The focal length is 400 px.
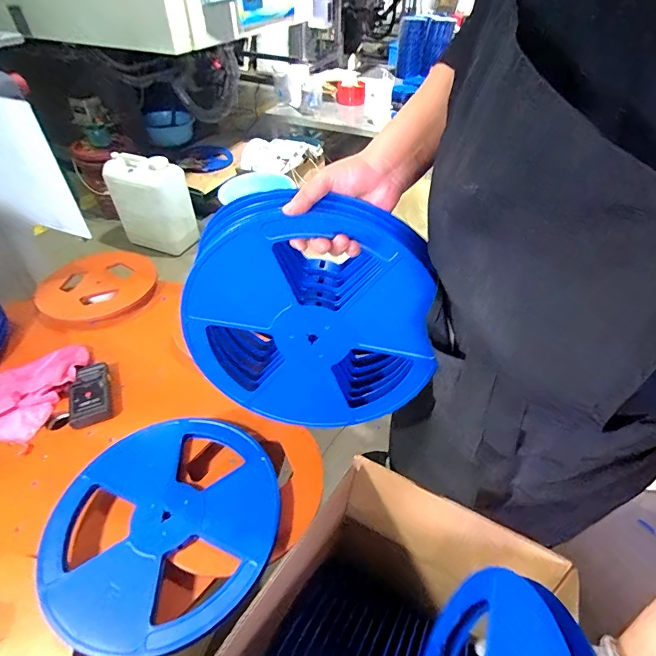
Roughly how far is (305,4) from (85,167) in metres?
1.36

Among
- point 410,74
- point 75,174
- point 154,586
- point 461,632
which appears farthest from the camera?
point 410,74

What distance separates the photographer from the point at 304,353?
20.94 inches

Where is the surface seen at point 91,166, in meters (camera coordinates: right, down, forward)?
(-1.133, -0.774, 1.954)

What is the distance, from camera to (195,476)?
65.8cm

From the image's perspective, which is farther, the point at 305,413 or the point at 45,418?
the point at 45,418

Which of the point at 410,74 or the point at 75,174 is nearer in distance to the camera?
the point at 75,174

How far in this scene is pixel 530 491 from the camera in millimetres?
440

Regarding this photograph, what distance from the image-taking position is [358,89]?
7.013ft

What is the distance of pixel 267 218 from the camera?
1.411 feet

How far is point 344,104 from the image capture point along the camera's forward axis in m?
2.13

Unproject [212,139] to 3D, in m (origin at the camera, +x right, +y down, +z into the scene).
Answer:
(-0.645, -1.057, 2.265)

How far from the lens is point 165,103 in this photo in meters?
2.09

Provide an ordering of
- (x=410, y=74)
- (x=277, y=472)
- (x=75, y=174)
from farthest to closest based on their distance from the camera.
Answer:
(x=410, y=74) > (x=75, y=174) > (x=277, y=472)

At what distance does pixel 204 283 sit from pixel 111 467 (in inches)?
14.77

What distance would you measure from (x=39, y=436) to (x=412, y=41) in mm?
2663

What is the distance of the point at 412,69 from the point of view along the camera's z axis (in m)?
2.34

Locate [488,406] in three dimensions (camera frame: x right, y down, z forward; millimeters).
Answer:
(162, 79, 402)

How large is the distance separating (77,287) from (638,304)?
42.99 inches

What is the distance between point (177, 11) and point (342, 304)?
4.955 feet

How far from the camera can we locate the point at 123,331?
91.6cm

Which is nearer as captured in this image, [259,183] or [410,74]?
[259,183]

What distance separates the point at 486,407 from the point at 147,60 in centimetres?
214.1
